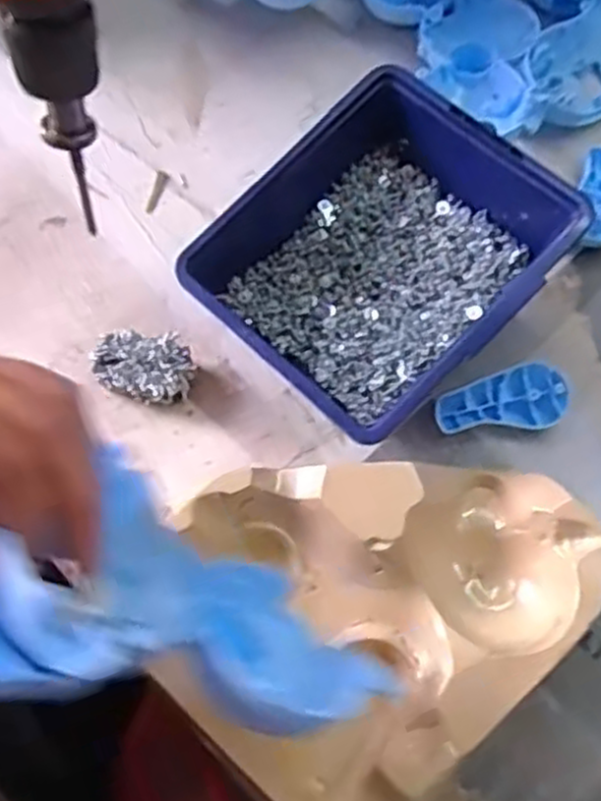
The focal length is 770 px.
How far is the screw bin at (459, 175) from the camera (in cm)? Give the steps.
Edges: (277, 373), (509, 142)
True size ≈ 17.6 cm
Size in the image = √((509 - 277)² + (373 - 142)²) = 327 px
Distance = focal length × true size / size in the image = 770 × 17.6 / 327 = 41.4 cm
